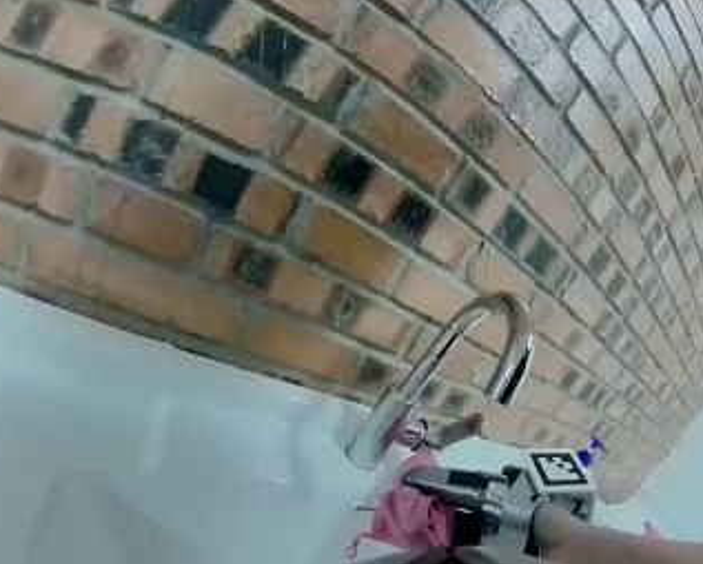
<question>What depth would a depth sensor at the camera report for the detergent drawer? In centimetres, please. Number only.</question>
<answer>Not in frame.</answer>
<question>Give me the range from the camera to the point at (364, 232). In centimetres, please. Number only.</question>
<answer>36.4</answer>
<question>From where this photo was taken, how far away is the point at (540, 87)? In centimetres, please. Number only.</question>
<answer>34.6</answer>
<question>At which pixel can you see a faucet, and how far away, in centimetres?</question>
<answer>(380, 431), 35.3 cm</answer>
